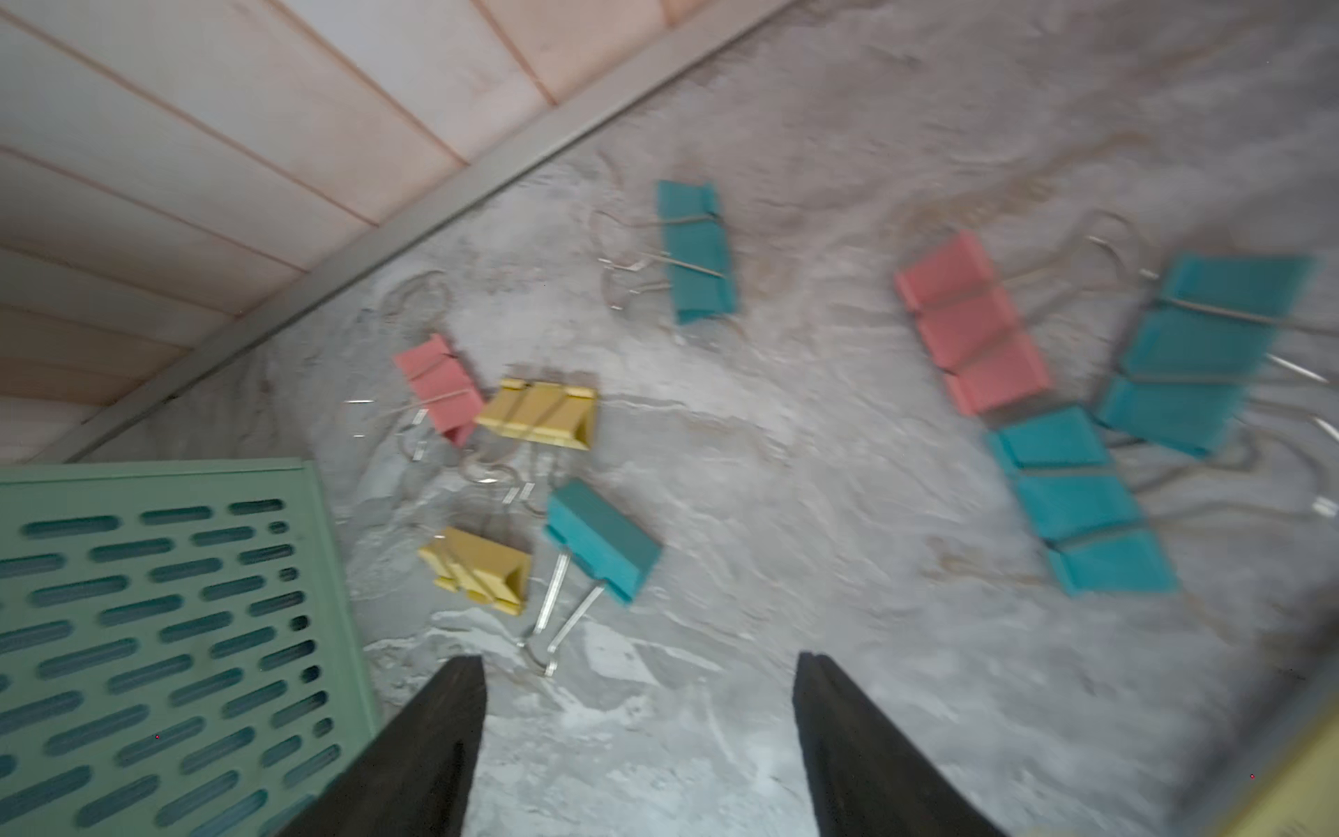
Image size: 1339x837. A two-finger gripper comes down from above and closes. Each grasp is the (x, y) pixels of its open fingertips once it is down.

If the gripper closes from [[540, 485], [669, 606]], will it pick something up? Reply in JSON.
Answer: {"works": true}

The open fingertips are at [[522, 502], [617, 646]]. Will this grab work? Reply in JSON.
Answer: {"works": false, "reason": "slips"}

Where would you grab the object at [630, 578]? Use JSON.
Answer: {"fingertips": [[544, 485], [666, 602]]}

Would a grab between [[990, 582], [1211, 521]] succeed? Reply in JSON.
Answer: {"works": true}

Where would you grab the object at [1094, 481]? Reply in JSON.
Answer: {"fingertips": [[937, 430], [1225, 583]]}

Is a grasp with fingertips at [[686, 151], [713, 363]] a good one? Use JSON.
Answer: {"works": true}

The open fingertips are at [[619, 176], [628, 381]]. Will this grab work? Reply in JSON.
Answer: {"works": false, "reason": "misses"}

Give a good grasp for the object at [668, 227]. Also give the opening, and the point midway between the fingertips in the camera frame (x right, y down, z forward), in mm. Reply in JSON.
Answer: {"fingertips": [[688, 359], [705, 157]], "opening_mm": 80, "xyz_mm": [22, -60, 195]}

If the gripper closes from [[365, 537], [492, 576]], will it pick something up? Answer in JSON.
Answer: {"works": false, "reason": "finger_hits_object"}

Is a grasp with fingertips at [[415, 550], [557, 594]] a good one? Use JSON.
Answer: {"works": true}

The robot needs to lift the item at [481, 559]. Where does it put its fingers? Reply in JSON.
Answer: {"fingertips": [[421, 535], [554, 598]]}

